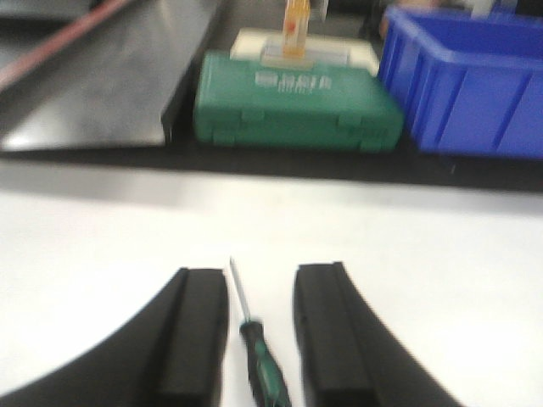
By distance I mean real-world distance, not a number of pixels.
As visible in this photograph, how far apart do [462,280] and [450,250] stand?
54 mm

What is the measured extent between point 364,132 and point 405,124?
0.119m

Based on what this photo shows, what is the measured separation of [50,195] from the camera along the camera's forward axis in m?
0.597

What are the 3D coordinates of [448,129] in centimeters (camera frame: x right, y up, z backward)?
(30.5, 9.0, -68.7)

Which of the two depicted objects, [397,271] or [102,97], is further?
[102,97]

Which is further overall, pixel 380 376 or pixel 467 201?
pixel 467 201

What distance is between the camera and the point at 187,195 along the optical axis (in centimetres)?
62.3

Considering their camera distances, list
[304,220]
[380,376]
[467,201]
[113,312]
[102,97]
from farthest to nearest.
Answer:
[102,97], [467,201], [304,220], [113,312], [380,376]

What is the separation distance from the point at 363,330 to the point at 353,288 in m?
0.016

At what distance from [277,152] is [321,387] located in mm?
625

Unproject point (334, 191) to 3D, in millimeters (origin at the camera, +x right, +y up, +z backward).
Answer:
(116, -10, -663)

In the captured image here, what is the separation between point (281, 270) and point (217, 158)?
0.242 metres

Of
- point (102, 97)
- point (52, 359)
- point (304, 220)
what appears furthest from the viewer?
point (102, 97)

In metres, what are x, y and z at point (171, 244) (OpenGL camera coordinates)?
(-0.114, -0.076, -0.534)

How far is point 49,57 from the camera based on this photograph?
0.835 meters

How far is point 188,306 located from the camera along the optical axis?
95mm

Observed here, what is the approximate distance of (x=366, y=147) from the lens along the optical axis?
2.268 ft

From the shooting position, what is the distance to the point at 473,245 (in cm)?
58.3

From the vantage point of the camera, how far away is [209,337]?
0.280 feet

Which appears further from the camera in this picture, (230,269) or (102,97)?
(102,97)

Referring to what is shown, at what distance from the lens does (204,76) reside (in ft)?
2.396

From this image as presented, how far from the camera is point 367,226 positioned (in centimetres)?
59.7

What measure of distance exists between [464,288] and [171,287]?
0.505 meters
